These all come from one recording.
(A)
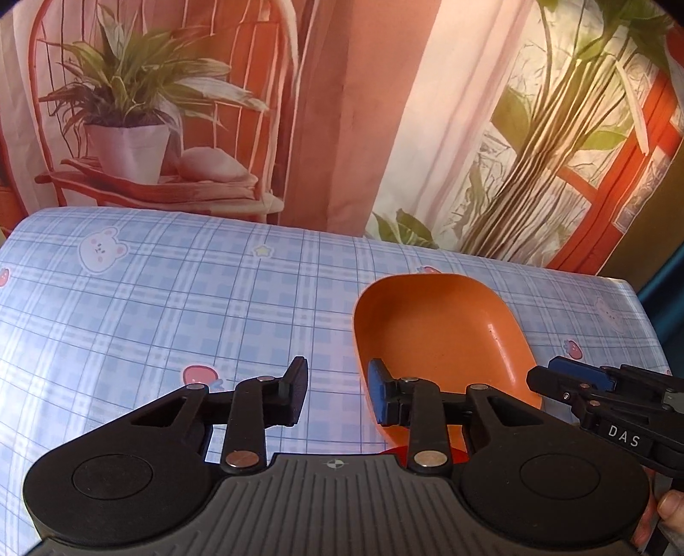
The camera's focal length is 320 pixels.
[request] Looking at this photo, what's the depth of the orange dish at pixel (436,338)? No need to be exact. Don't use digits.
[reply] ten inches
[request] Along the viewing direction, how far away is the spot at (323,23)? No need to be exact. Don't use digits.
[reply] nine inches
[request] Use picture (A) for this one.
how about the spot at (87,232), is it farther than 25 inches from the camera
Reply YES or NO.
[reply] NO
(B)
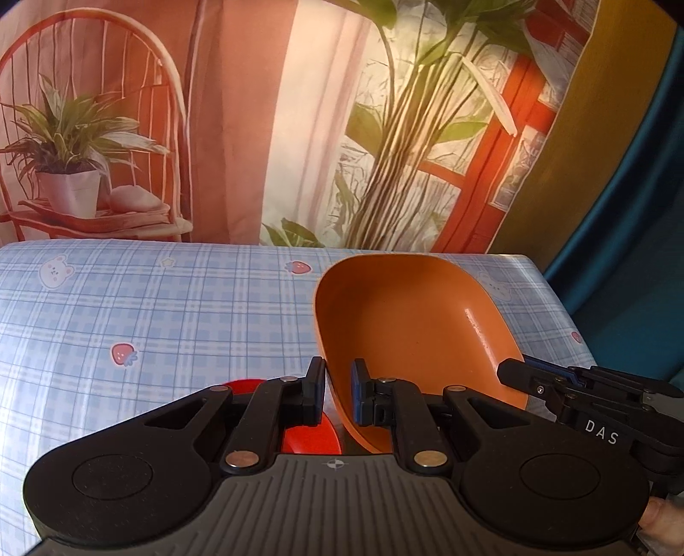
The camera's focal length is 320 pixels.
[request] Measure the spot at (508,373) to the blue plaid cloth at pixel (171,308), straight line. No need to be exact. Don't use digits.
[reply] twelve inches
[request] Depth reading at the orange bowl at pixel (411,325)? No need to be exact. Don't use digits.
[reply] nine inches
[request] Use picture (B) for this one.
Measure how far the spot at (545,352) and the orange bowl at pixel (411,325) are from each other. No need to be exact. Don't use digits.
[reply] twelve inches
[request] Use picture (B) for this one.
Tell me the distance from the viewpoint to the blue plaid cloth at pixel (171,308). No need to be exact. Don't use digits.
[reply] twelve inches
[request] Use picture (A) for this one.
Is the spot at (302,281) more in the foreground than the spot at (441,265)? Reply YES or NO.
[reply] YES
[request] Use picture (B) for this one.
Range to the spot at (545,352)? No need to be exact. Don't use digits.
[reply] fifteen inches
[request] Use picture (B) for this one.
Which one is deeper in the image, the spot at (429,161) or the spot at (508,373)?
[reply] the spot at (429,161)
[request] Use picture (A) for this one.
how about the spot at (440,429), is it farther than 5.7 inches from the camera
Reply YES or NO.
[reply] NO
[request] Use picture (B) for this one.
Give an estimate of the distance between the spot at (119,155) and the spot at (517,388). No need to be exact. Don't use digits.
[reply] twenty-one inches
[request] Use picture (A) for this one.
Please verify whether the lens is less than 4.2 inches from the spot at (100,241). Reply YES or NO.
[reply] NO
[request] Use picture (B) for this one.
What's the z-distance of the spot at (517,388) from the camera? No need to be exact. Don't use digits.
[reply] seven inches
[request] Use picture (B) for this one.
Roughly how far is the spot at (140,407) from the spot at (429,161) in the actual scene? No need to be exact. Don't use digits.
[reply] eighteen inches
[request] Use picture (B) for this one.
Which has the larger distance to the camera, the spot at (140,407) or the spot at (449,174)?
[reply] the spot at (449,174)
